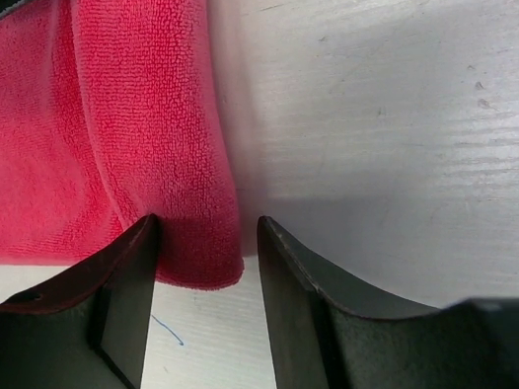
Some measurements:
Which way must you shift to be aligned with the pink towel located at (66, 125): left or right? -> left
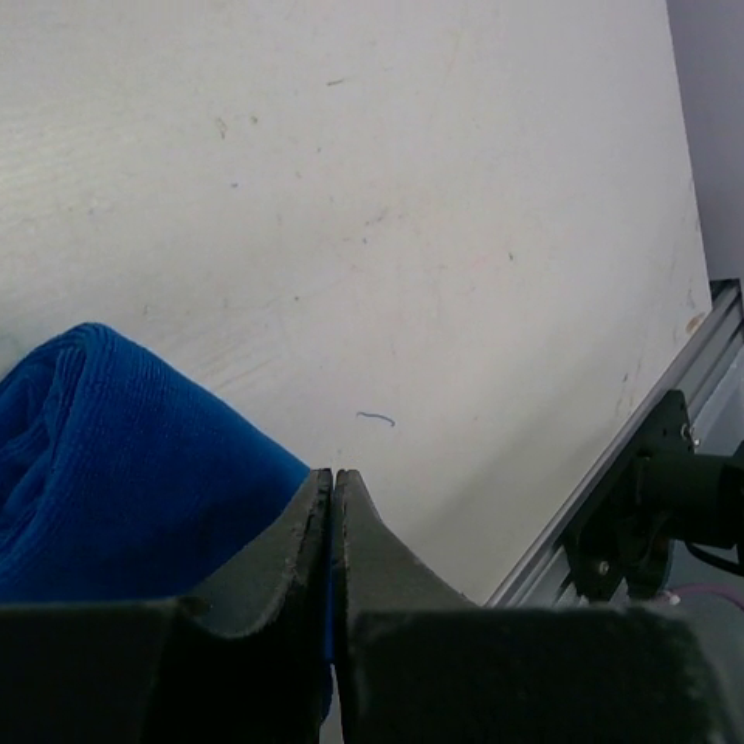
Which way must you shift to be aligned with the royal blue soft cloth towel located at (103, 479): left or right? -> left
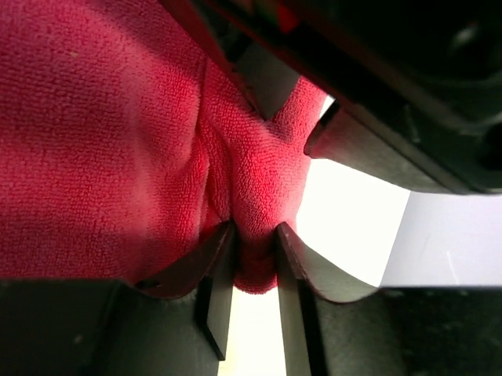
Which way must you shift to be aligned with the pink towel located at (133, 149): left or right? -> left
